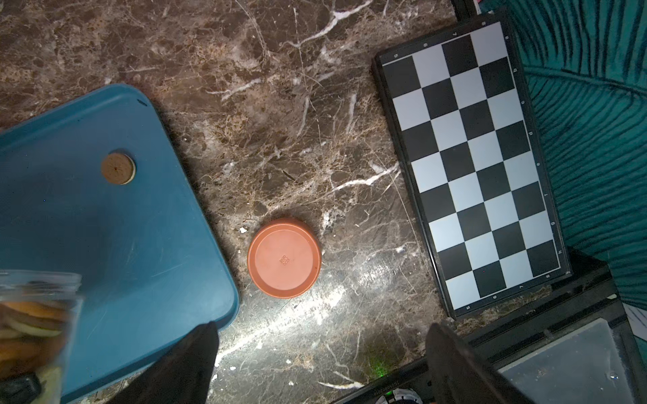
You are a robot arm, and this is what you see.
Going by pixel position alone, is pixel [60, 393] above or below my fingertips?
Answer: In the frame, pixel [60, 393] is below the fingertips.
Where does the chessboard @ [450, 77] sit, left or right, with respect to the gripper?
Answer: Looks like right.
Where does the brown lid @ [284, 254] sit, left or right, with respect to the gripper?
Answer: Looks like left.
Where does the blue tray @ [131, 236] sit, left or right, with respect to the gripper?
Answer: Looks like left.
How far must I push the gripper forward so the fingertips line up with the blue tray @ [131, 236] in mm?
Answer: 146 mm along the approach axis.
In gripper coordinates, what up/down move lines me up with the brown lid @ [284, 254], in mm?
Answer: Shift 65 mm down.
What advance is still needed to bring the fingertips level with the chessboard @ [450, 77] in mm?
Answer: About 201 mm along the axis.
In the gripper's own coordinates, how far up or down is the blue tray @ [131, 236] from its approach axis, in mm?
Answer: Move 50 mm down.
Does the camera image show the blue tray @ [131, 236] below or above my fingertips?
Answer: In the camera image, the blue tray @ [131, 236] is above the fingertips.
